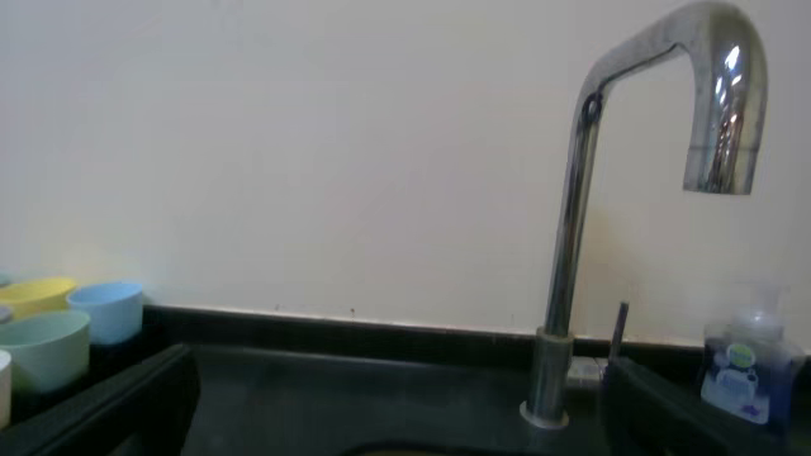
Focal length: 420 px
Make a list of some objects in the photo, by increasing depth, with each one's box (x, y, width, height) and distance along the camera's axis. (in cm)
- silver metal faucet: [521, 3, 246, 425], 17.6 cm
- light green cup: [0, 310, 90, 84], 37.6 cm
- soap dispenser bottle: [699, 290, 106, 147], 41.7 cm
- light blue cup: [67, 282, 76, 64], 46.6 cm
- yellow cup: [0, 277, 76, 43], 47.3 cm

